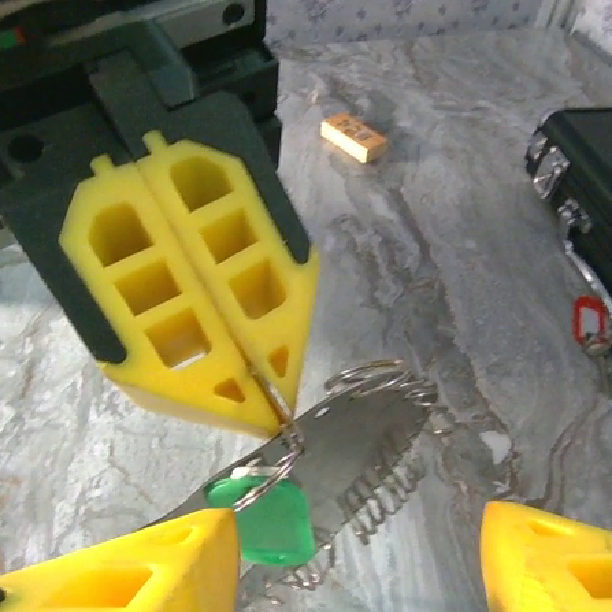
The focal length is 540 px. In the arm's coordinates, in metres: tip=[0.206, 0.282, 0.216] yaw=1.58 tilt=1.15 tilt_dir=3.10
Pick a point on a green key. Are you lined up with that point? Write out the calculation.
Green key: pixel (275, 533)
Spot straight below the gripper: below the picture
Offset right in the picture ≈ -0.017 m
Offset up in the picture ≈ 0.012 m
Picture right, in the arm's axes = (cos(yaw), sin(yaw)) = (cos(1.58), sin(1.58)) = (-0.009, 1.000)
Picture up, in the arm's axes = (-sin(yaw), cos(yaw)) = (-1.000, -0.009)
Move = offset right × picture right + offset up × picture up = -0.017 × (-0.009, 1.000) + 0.012 × (-1.000, -0.009) = (-0.012, -0.017) m
New position = tip + move = (0.206, 0.282) + (-0.012, -0.017) = (0.194, 0.265) m
Length of the move = √((-0.012)² + (-0.017)²) = 0.021 m
Lined up (within 0.02 m)? 0.021 ≥ 0.02, so no
